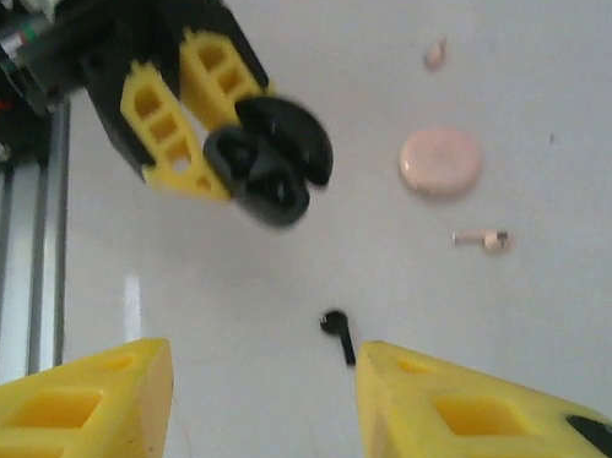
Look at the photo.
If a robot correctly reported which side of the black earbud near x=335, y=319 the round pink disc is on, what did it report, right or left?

Right

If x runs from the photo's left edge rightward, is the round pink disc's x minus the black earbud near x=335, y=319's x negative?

No

